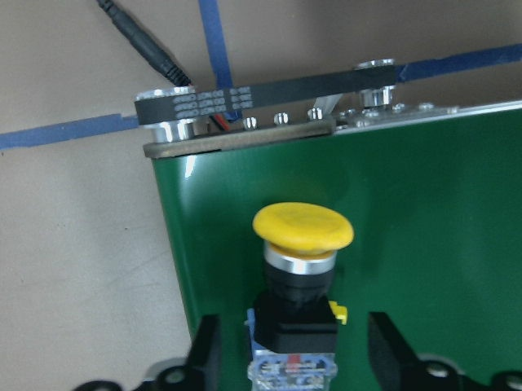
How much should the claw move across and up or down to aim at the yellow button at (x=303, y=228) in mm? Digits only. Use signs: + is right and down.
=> [+4, -46]
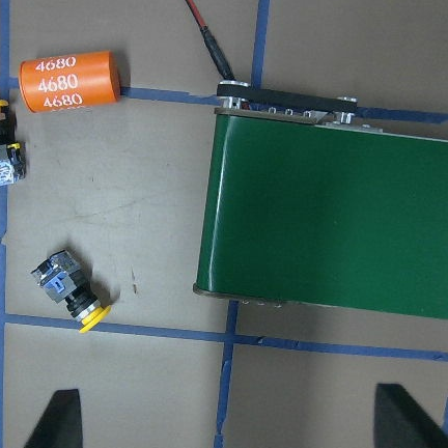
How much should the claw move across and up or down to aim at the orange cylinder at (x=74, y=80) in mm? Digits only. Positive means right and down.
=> [-111, -152]
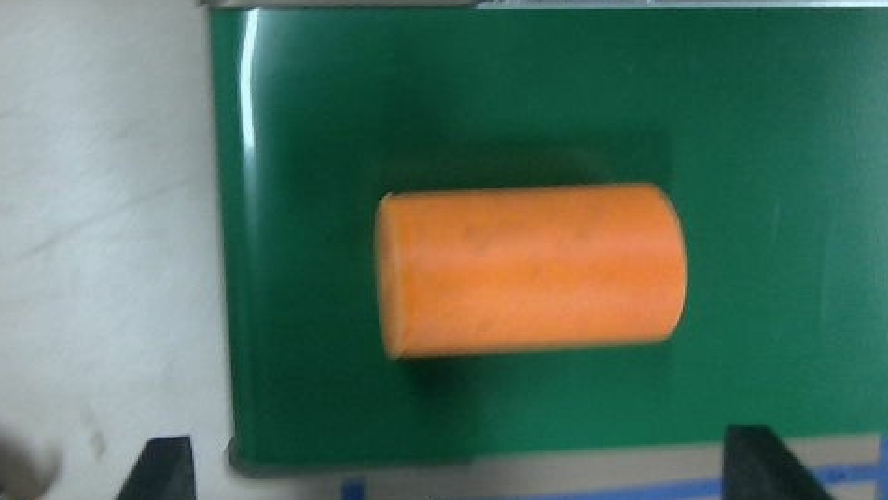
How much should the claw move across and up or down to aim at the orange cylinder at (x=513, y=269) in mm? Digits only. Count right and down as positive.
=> [+21, -16]
